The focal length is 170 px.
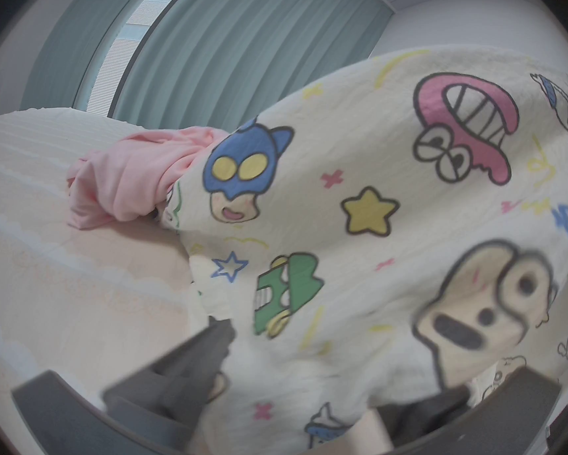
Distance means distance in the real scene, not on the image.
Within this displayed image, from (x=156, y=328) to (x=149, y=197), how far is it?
9.3 centimetres

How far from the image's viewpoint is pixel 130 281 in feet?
0.283

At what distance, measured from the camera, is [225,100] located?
1.109 meters

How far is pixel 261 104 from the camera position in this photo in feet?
3.955

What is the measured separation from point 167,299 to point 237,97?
59.24 inches

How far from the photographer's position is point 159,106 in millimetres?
974

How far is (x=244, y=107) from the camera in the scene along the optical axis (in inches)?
46.34

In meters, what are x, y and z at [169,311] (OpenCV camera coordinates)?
(-0.071, 0.051, 0.086)

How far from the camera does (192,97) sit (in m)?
1.026

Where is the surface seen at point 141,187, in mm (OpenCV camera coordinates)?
(-107, -31, 104)

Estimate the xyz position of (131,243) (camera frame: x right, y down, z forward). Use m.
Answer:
(-0.122, 0.011, 0.109)

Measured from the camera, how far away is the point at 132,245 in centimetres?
10.8

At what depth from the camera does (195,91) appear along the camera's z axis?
101.0 cm

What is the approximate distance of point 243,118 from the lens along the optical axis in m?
1.217
